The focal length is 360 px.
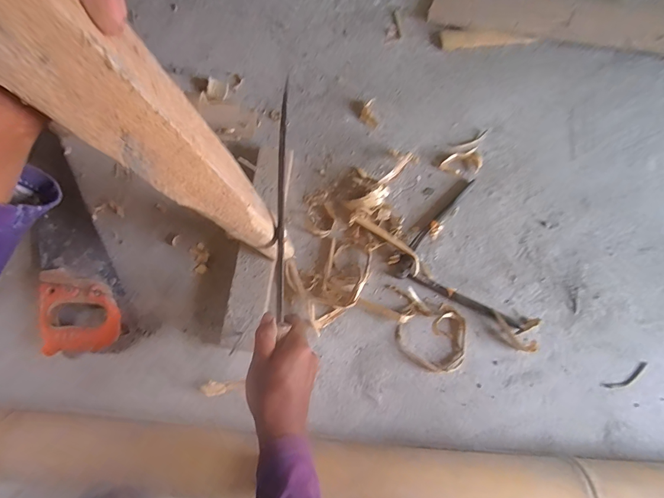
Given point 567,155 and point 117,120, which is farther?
point 567,155

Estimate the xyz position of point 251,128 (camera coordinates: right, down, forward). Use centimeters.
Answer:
(-14.3, -21.4, 64.3)

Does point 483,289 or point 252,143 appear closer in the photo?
point 483,289

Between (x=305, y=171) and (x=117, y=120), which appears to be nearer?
(x=117, y=120)

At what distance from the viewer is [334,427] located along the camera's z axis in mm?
512

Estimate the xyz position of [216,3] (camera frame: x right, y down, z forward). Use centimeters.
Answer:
(-22.8, -48.5, 71.3)

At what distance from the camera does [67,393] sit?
1.663 ft

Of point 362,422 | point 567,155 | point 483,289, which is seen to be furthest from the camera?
point 567,155

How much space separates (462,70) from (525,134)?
17.2cm

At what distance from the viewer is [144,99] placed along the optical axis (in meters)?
0.172

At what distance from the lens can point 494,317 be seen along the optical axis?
54.1cm

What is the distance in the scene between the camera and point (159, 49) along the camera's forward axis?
2.218 ft

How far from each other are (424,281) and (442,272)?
37mm

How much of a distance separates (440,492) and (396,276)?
0.291m

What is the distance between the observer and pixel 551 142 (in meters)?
0.638

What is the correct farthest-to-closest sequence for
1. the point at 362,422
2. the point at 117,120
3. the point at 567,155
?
the point at 567,155 → the point at 362,422 → the point at 117,120

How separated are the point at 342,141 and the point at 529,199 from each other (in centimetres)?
33.5

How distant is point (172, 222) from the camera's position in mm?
586

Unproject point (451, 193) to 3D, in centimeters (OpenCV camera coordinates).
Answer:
(20.4, -9.5, 61.7)

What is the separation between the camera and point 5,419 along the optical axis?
1.493 feet

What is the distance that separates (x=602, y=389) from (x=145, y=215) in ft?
2.476

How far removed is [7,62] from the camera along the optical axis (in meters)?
0.133

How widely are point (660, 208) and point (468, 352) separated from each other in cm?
41.5
